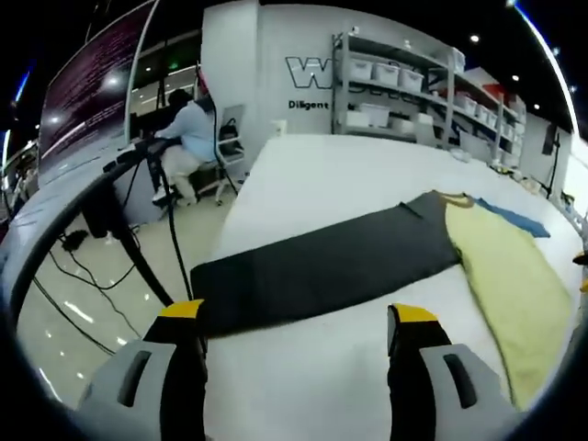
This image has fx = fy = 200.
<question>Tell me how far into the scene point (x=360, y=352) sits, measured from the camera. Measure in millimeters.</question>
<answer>121</answer>
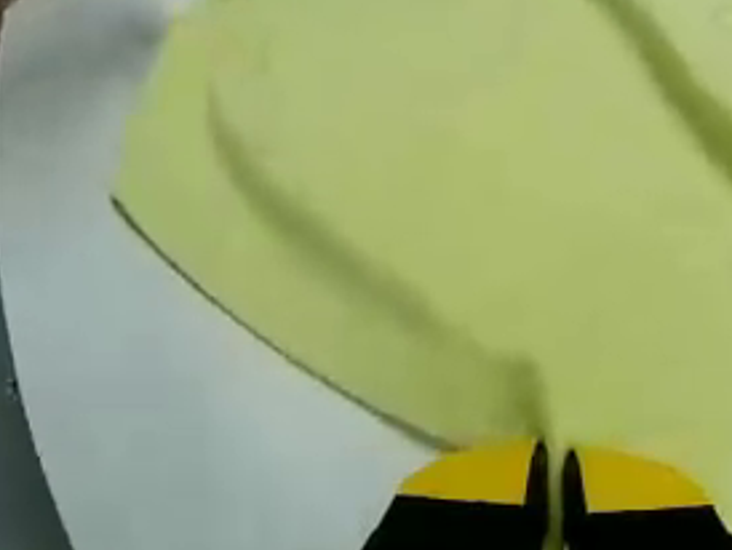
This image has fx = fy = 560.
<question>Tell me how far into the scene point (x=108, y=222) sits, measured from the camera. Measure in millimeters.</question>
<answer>226</answer>
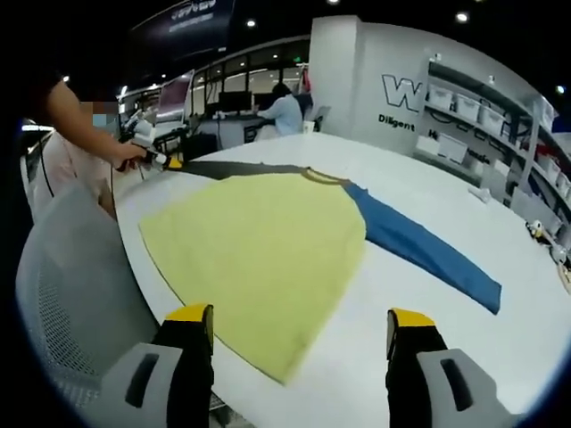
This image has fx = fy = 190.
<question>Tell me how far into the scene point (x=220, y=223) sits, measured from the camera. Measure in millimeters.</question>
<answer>298</answer>
